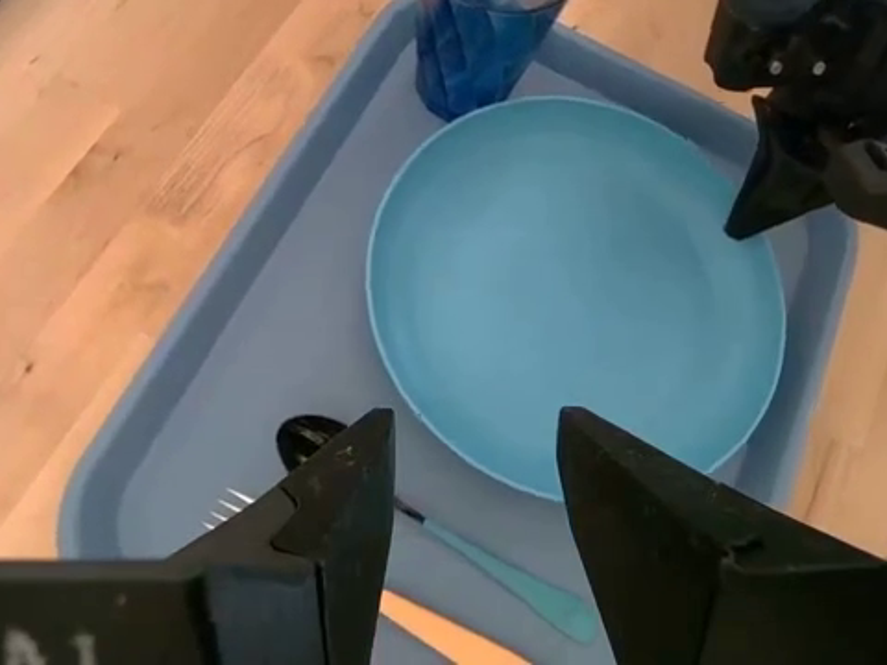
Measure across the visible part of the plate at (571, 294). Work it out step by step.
Real size ≈ 24.4 cm
Edges: (371, 327), (772, 262)
Apparent size = √((772 - 371)² + (327 - 262)²) = 406 px
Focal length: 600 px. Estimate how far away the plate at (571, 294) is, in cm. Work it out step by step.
Depth = focal length · real size / apparent size = 600 · 24.4 / 406 = 36.1 cm
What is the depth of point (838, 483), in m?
0.37
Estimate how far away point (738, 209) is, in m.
0.35
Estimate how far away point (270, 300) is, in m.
0.35
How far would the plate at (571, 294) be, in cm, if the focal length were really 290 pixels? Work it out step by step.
Depth = focal length · real size / apparent size = 290 · 24.4 / 406 = 17.4 cm
